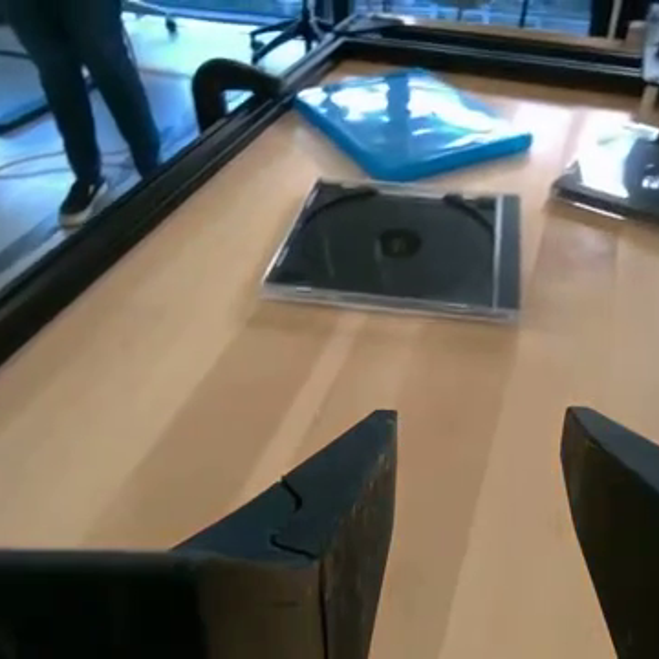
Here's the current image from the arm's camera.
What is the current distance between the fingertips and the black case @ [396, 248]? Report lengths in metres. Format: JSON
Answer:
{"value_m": 0.271}
